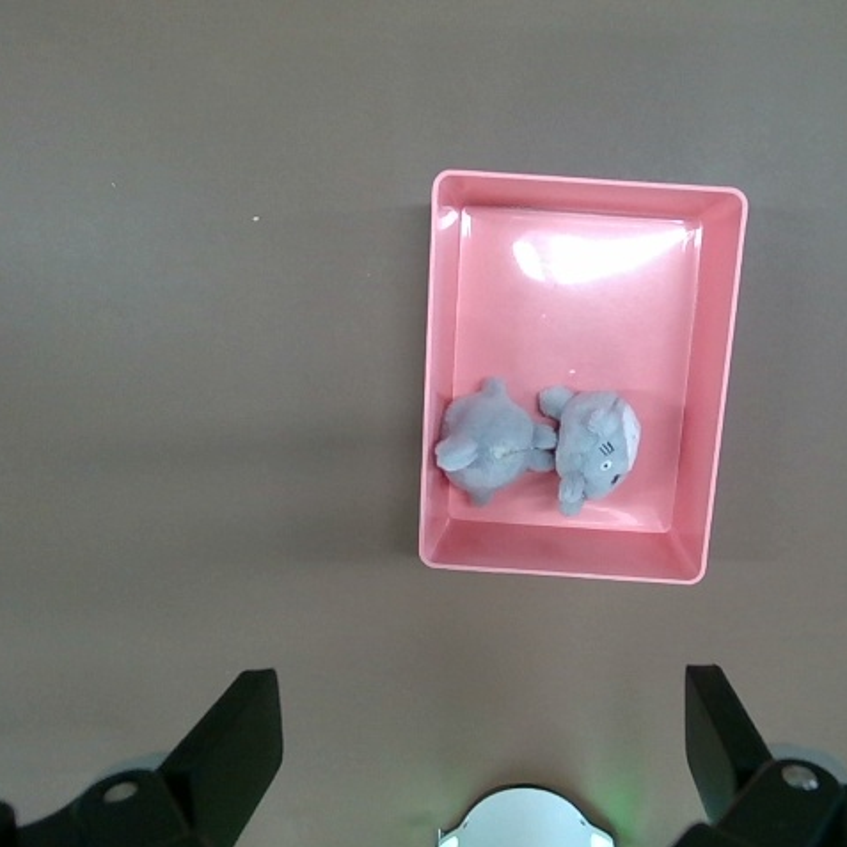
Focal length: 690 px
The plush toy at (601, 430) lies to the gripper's right.
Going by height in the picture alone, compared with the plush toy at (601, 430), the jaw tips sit lower.
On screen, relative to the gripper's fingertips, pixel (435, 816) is lower.
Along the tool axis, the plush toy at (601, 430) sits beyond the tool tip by 41.8 centimetres.
